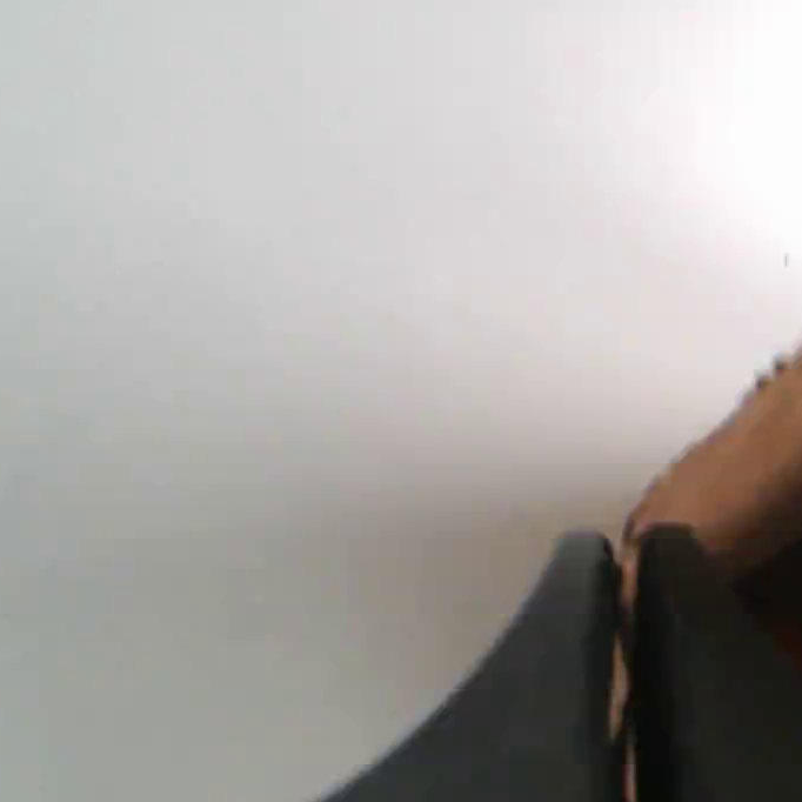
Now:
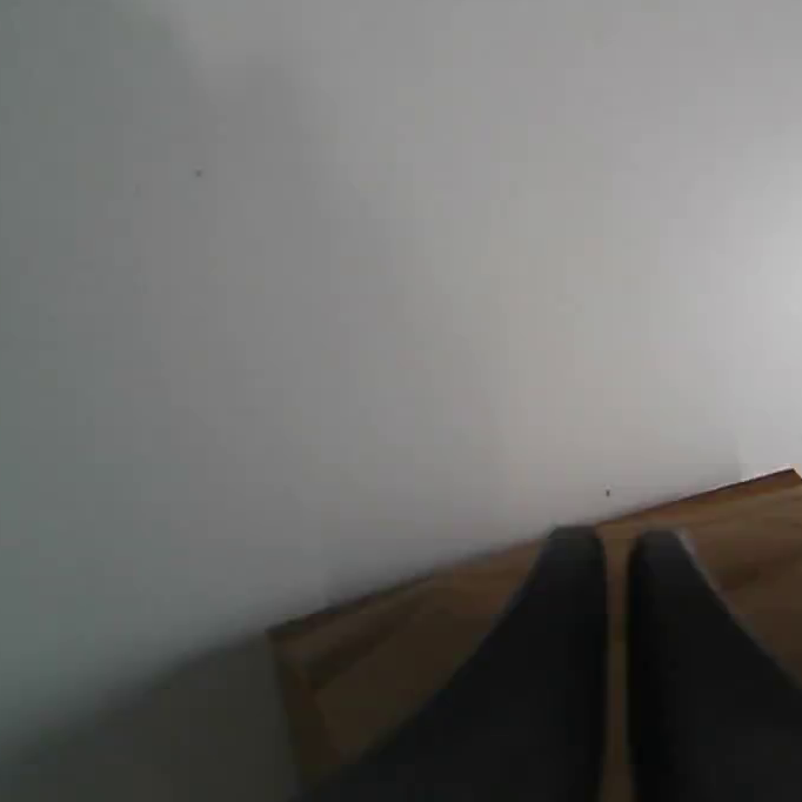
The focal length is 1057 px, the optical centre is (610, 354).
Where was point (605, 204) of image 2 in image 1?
out of view
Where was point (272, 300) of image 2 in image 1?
out of view
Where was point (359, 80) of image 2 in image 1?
out of view
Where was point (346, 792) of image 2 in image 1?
on the gripper
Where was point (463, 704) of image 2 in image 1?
on the gripper
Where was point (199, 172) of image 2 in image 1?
out of view
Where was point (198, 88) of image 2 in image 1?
out of view
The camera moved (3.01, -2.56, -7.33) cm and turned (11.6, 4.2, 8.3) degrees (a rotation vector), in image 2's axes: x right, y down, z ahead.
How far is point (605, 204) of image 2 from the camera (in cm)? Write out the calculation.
In image 1: out of view, so can't triangulate
Depth ≈ 43.2 cm
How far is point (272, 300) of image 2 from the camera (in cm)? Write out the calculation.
In image 1: out of view, so can't triangulate
Depth ≈ 37.4 cm
